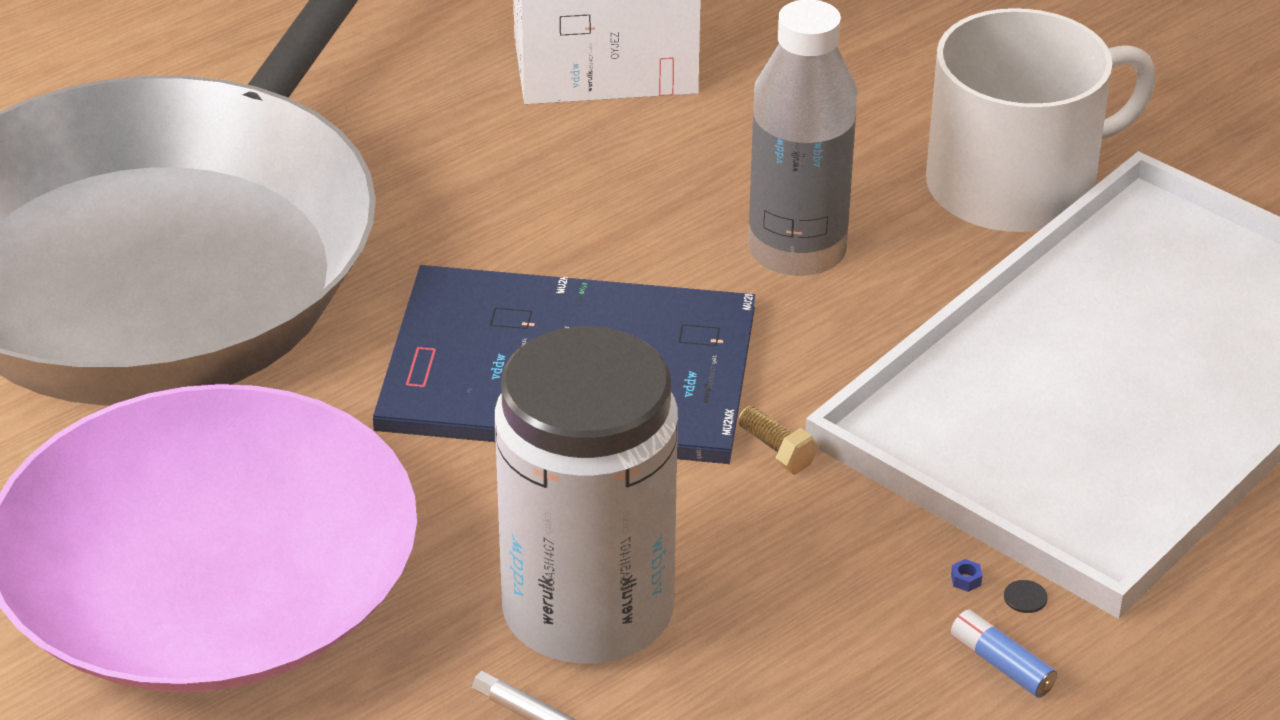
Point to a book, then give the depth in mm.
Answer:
(515,308), 1392 mm

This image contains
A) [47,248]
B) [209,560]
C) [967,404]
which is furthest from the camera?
[47,248]

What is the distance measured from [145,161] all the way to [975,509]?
1.645 feet

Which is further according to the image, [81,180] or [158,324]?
[81,180]

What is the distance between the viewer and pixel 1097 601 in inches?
49.06

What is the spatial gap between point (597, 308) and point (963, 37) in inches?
9.94

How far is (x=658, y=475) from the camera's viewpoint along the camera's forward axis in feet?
3.80

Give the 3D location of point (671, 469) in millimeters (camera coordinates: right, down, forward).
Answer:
(13, 46, 1171)

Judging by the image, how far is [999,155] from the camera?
142.7 centimetres

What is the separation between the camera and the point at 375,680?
1.21 m

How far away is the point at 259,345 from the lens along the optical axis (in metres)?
1.33

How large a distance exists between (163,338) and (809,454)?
329 millimetres

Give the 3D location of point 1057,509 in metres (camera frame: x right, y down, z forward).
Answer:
(0.194, 0.069, 1.292)

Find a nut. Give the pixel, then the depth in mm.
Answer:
[967,570], 1262 mm

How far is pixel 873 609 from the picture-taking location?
124.6 cm

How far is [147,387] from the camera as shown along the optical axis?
4.360 feet

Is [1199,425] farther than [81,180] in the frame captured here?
No

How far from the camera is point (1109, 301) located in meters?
1.41

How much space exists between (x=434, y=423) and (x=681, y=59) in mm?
309
